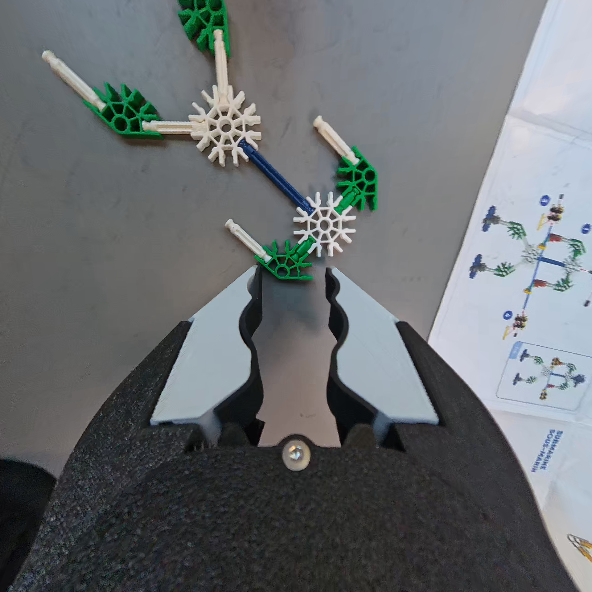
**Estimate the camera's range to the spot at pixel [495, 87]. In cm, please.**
Maybe 14.5 cm.

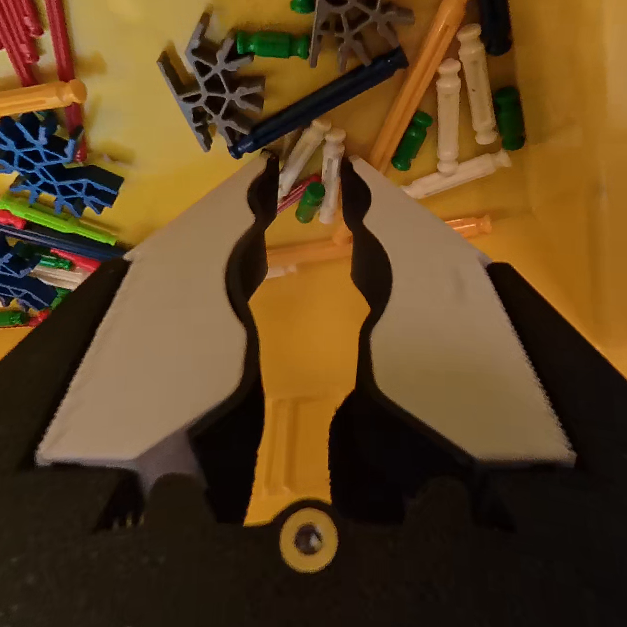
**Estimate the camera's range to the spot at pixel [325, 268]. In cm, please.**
Maybe 18.3 cm.

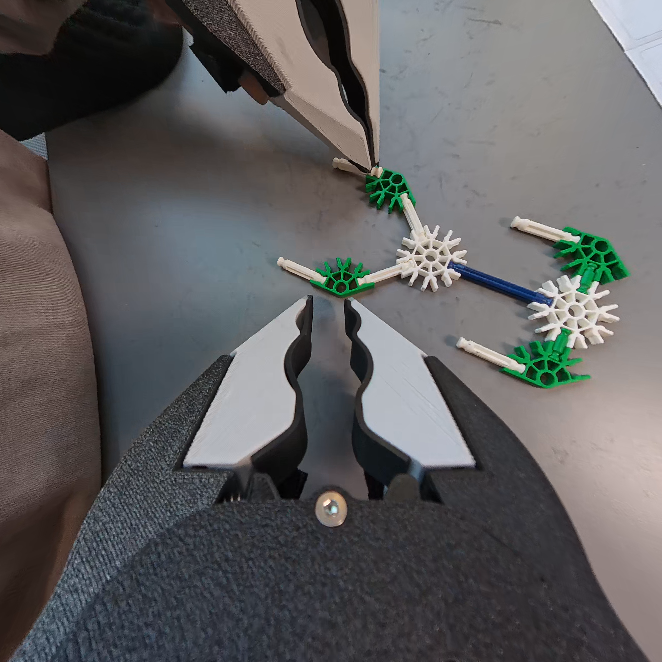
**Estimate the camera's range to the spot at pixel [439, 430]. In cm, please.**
Maybe 7.1 cm.

